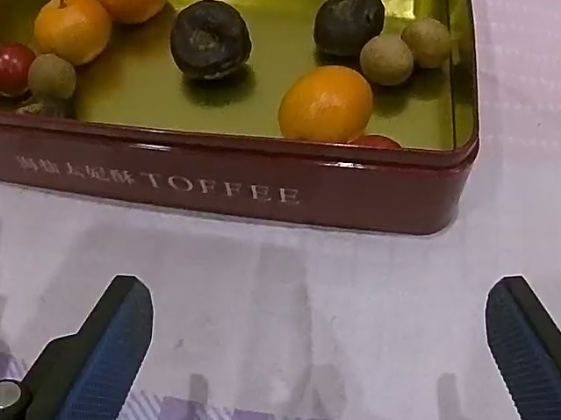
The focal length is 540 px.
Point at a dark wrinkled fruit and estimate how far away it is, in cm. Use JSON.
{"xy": [212, 46], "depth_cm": 24.6}
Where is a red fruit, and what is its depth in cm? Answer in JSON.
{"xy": [7, 66], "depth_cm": 23.8}
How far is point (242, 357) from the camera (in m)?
0.180
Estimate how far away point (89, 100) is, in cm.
25.4
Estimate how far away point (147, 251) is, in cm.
20.5
